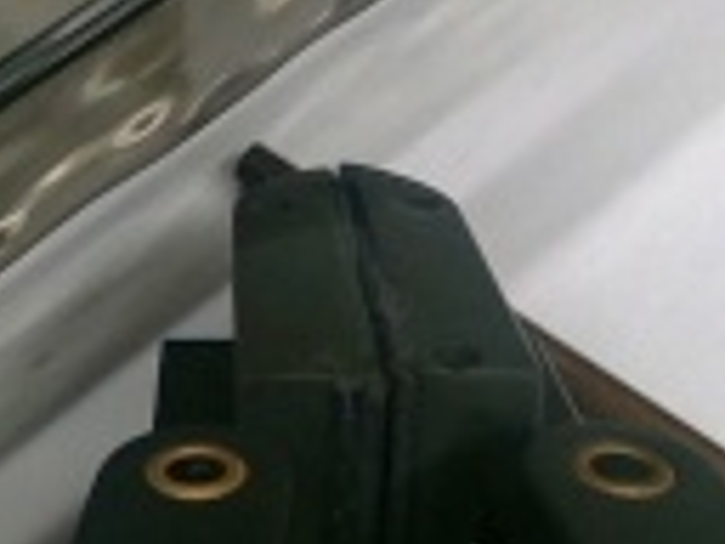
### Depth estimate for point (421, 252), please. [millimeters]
89 millimeters.

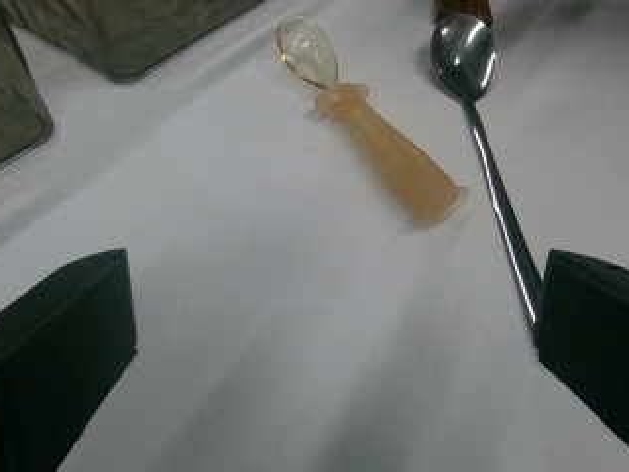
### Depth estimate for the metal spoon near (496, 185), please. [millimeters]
188 millimeters.

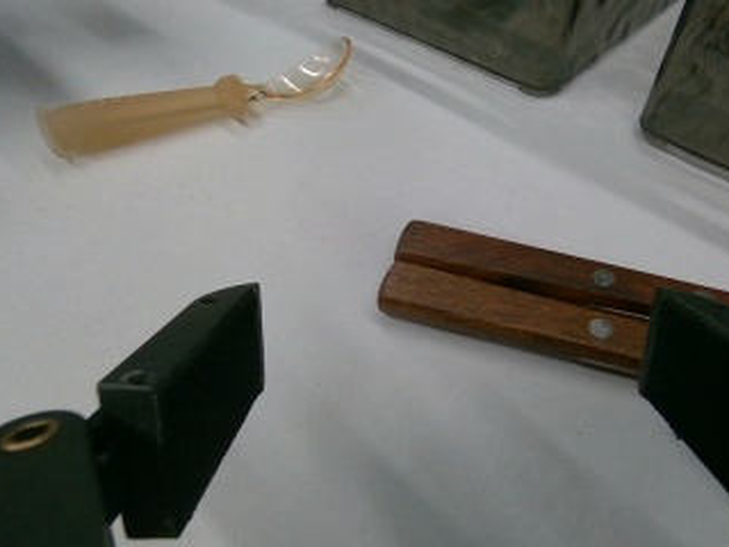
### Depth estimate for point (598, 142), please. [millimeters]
181 millimeters.

